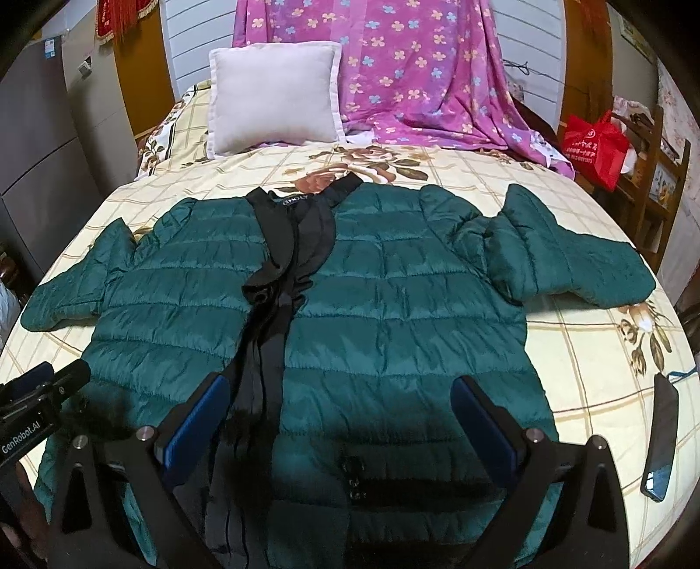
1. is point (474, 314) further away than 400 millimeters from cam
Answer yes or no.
No
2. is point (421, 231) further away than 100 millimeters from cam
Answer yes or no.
Yes
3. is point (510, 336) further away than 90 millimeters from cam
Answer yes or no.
Yes
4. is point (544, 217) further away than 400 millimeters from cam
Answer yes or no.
No
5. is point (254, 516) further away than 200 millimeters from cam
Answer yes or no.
No
